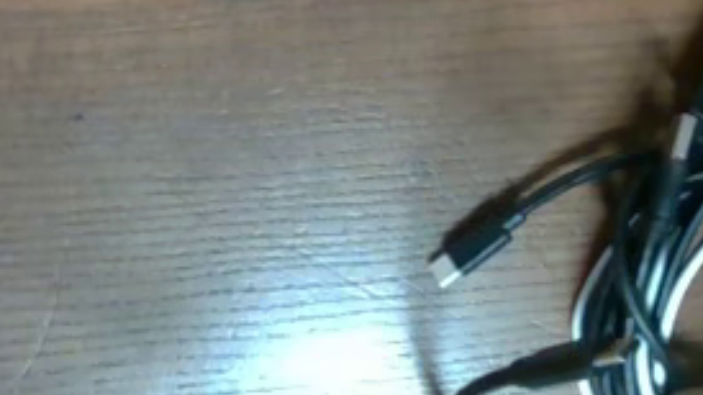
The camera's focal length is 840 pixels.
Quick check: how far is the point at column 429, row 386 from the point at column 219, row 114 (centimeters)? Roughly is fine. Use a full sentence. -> A string stretched from the point at column 429, row 386 to the point at column 219, row 114 would measure 10 centimeters.
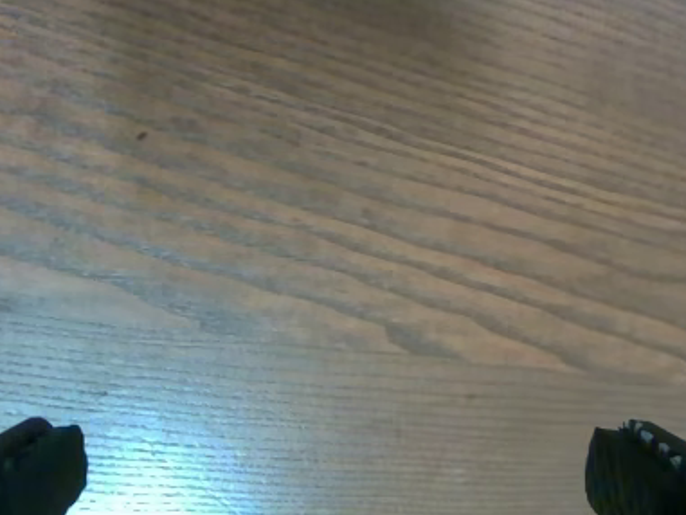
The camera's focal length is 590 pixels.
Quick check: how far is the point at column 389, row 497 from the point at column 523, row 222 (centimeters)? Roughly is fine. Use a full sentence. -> A string stretched from the point at column 389, row 497 to the point at column 523, row 222 would measure 14 centimeters.
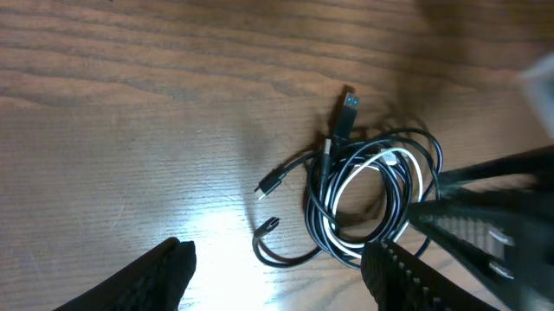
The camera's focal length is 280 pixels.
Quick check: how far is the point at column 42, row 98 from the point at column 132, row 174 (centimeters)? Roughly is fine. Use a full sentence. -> A string stretched from the point at column 42, row 98 to the point at column 132, row 174 would measure 8 centimeters.
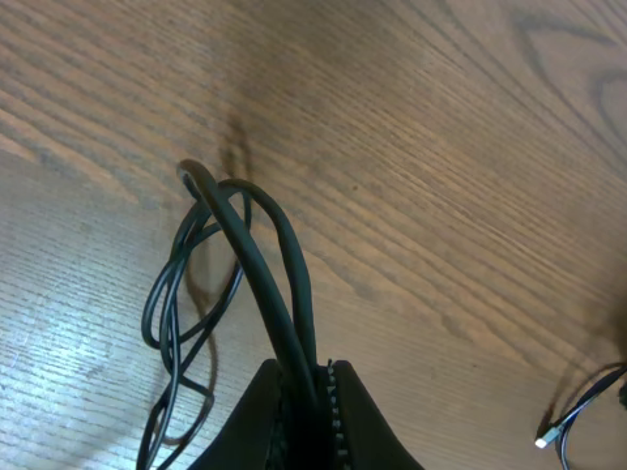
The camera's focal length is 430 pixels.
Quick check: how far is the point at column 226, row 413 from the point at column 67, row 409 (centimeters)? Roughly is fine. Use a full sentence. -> A string stretched from the point at column 226, row 413 to the point at column 67, row 409 would measure 10 centimeters.
